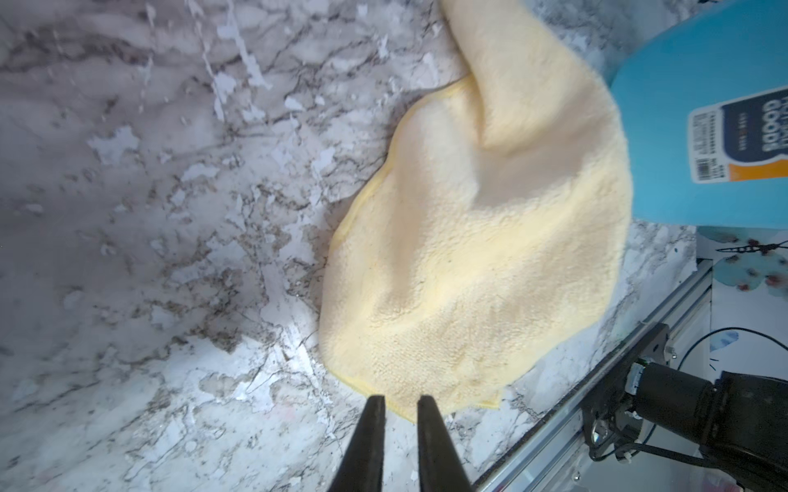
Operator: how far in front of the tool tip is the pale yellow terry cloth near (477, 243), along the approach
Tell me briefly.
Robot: About 2.6 in, forward only.
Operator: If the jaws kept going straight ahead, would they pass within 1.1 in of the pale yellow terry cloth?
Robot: no
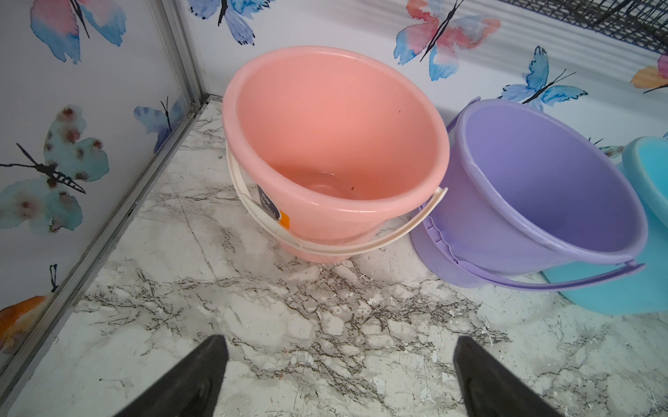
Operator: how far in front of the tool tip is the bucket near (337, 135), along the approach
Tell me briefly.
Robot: About 11.1 in, forward only.
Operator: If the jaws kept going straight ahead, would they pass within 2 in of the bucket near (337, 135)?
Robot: yes
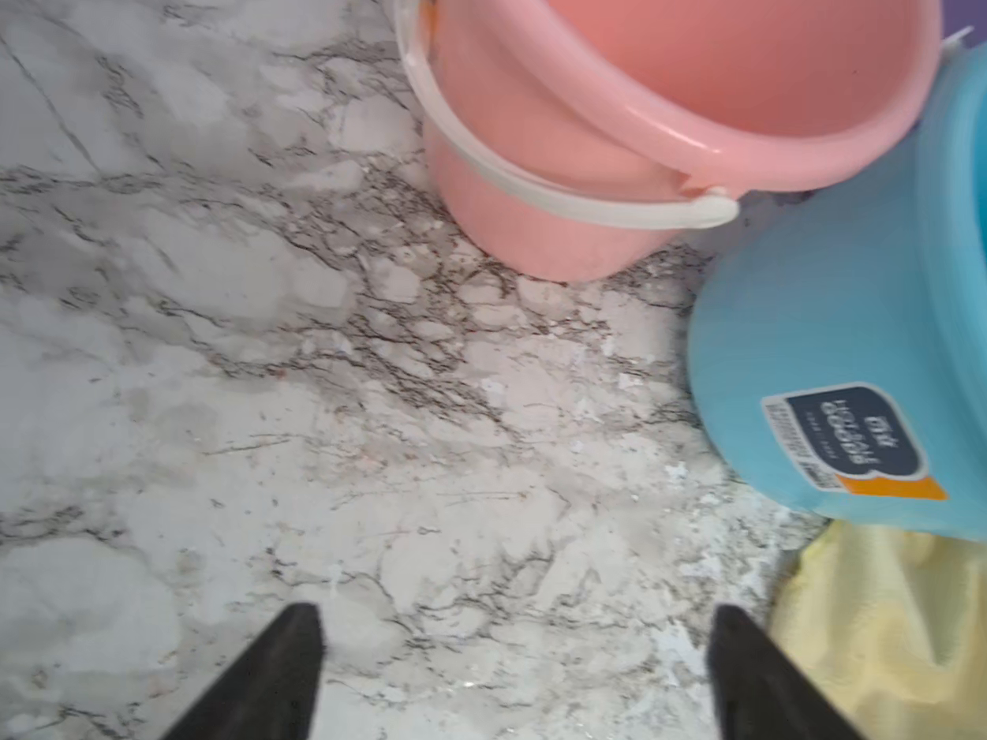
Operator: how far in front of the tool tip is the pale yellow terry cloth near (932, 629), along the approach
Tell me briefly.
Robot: About 5.4 in, forward only.
